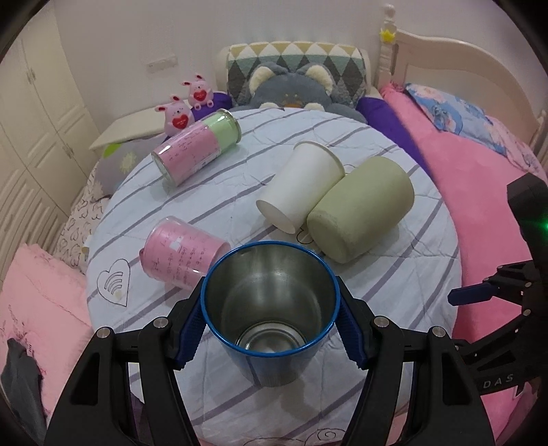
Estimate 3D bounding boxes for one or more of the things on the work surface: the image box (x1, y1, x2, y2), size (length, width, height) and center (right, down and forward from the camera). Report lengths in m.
green cup: [307, 156, 414, 263], [0.105, 0.063, 0.070], [0.089, -0.008, 0.198] m

